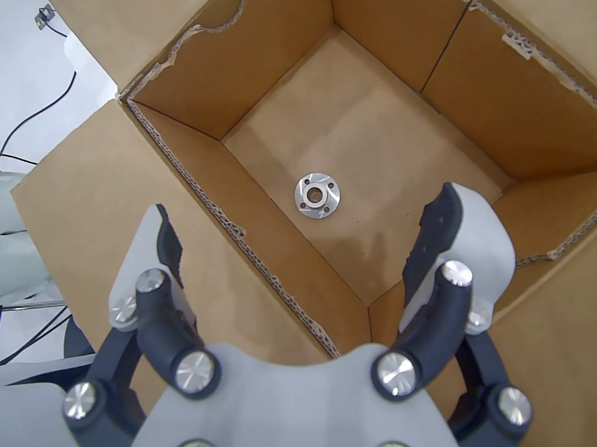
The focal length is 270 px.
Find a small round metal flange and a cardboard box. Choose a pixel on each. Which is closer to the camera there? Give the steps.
Small round metal flange: pixel (317, 195), depth ≈ 32.8 cm
Cardboard box: pixel (394, 53), depth ≈ 28.7 cm
Compare the depths: 28.7 < 32.8
Closer to the camera: cardboard box
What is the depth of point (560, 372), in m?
0.123
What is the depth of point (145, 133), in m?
0.212
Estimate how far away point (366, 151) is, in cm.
32.3
